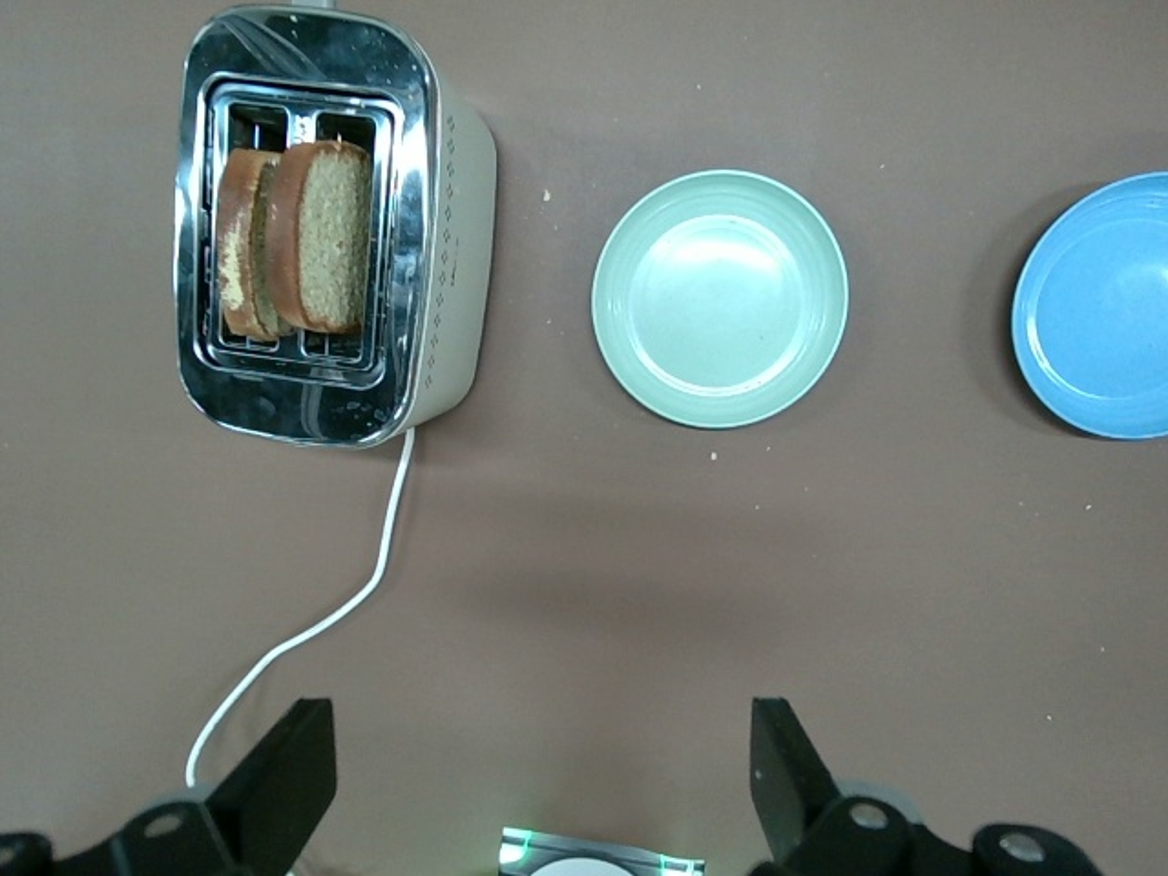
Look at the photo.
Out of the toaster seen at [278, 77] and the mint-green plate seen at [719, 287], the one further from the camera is the mint-green plate.
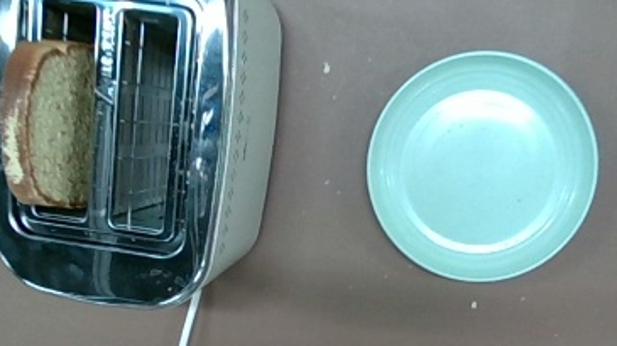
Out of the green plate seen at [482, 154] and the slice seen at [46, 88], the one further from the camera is the green plate.
